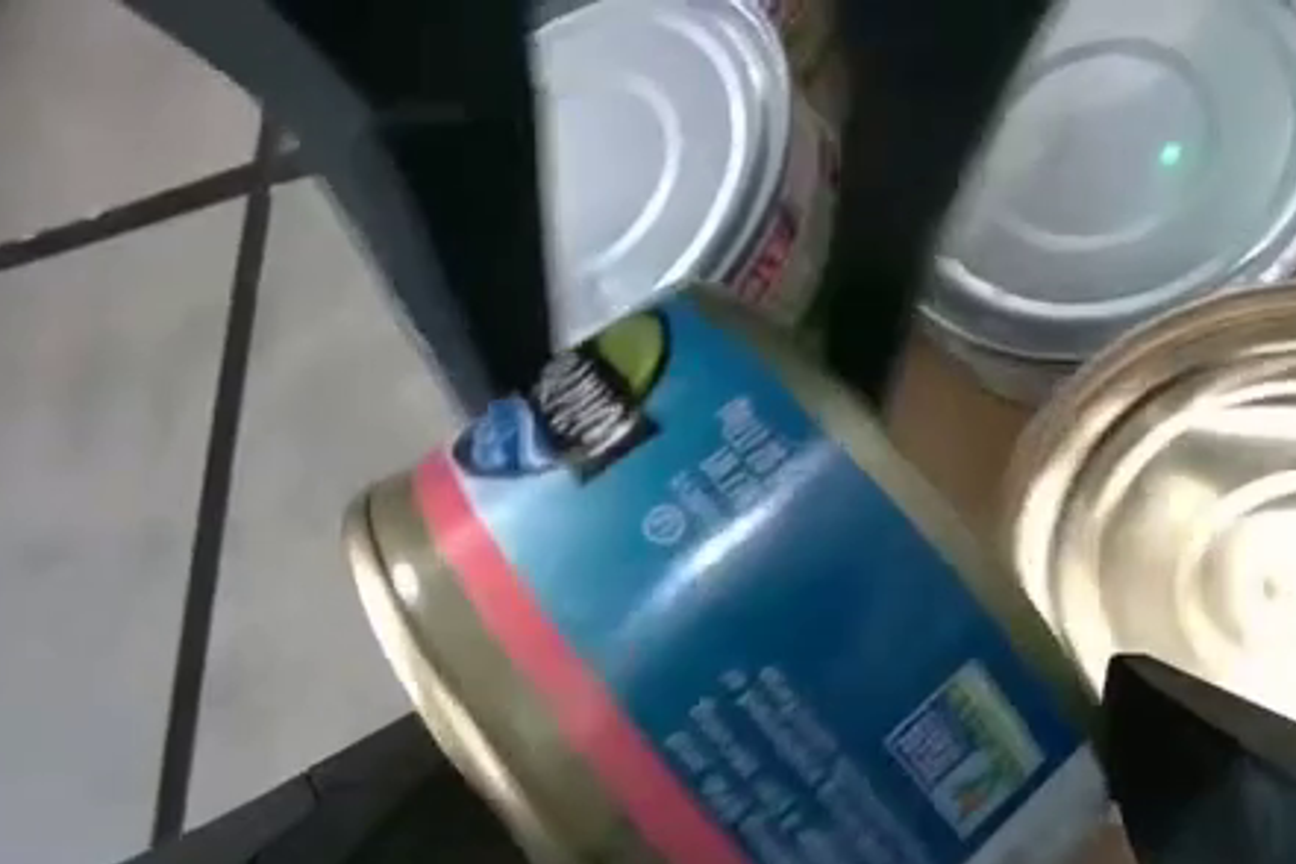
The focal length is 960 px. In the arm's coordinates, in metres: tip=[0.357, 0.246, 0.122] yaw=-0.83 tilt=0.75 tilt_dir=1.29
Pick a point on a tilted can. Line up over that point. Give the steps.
Tilted can: pixel (747, 692)
Spot straight below the gripper: (841, 702)
Offset right in the picture ≈ 0.004 m
Offset up in the picture ≈ -0.001 m
Picture right, in the arm's axes = (cos(yaw), sin(yaw)) = (cos(-0.83), sin(-0.83)) = (0.675, -0.738)
Picture up, in the arm's axes = (-sin(yaw), cos(yaw)) = (0.738, 0.675)
Move = offset right · picture right + offset up · picture up = 0.004 · (0.675, -0.738) + (-0.001) · (0.738, 0.675) = (0.002, -0.004) m
New position = tip + move = (0.357, 0.246) + (0.002, -0.004) = (0.359, 0.242) m
Length of the move = √(0.002² + (-0.004)²) = 0.004 m
Lined up before the move (within 0.02 m)? 0.004 < 0.02, so yes
